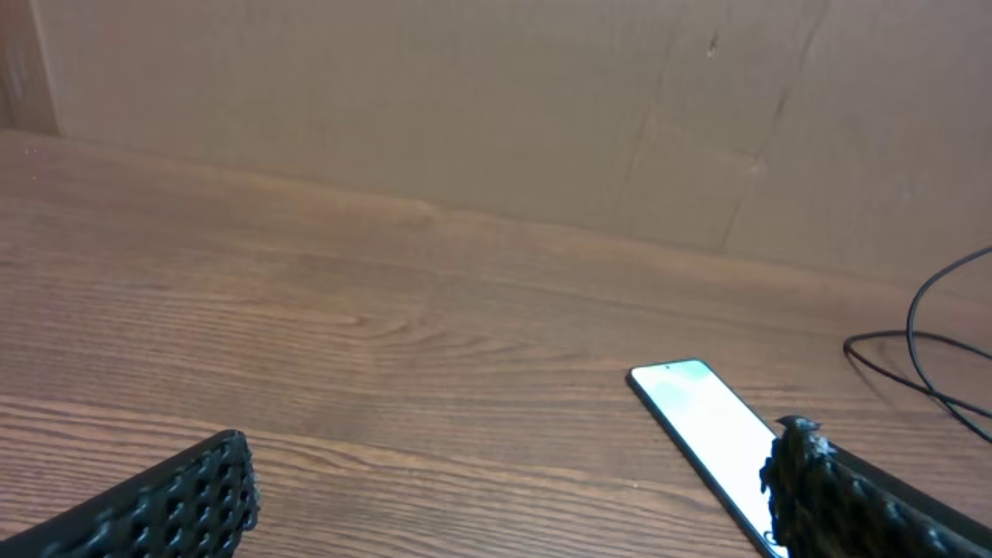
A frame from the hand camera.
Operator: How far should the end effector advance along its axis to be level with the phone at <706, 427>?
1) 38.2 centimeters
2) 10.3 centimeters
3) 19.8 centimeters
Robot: 3)
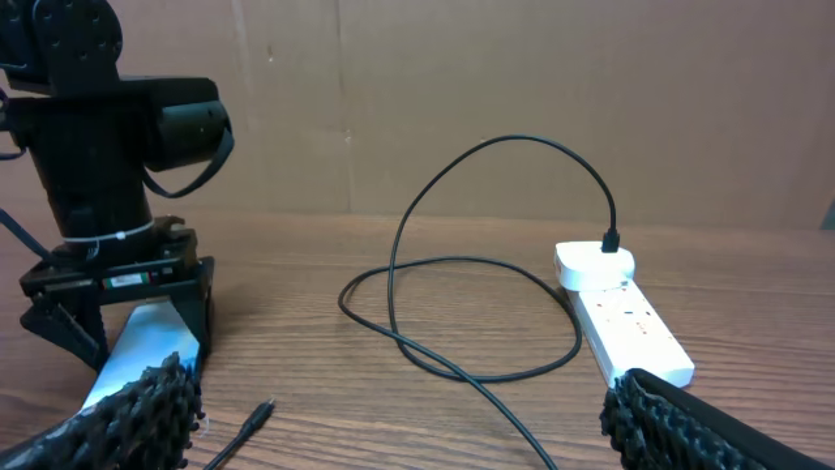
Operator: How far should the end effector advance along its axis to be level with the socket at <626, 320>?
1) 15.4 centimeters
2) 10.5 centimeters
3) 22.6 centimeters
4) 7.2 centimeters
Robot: 3)
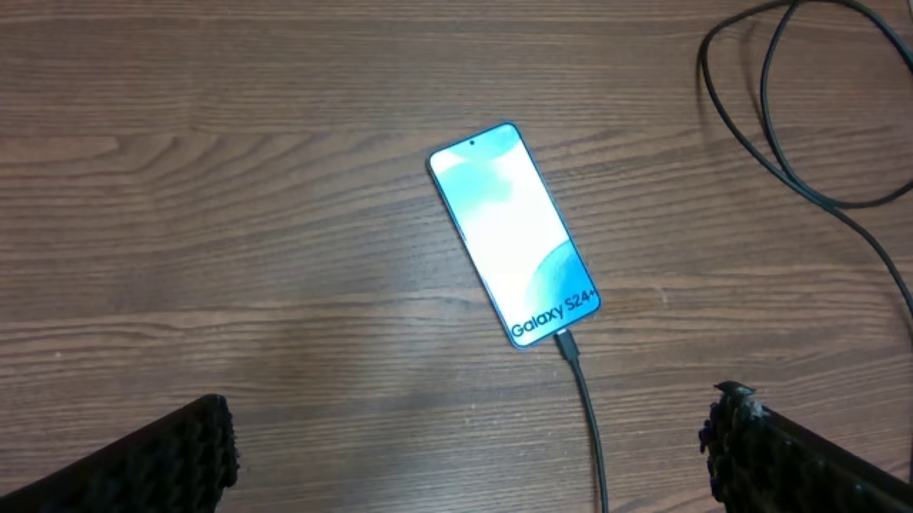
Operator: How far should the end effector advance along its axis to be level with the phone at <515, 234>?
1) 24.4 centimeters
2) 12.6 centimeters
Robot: 1)
